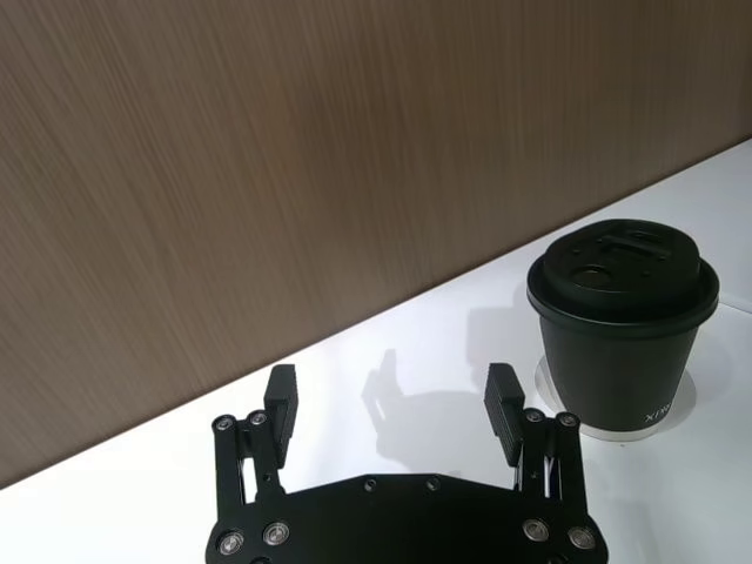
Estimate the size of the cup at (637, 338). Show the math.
Real size: about 11.5 cm
Endpoints: (603, 221), (661, 418)
Size in the image = sqrt((661 - 603)^2 + (418 - 221)^2) = 205 px
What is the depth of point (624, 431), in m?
0.259
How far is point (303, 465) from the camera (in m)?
0.290
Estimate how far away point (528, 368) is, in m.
0.328
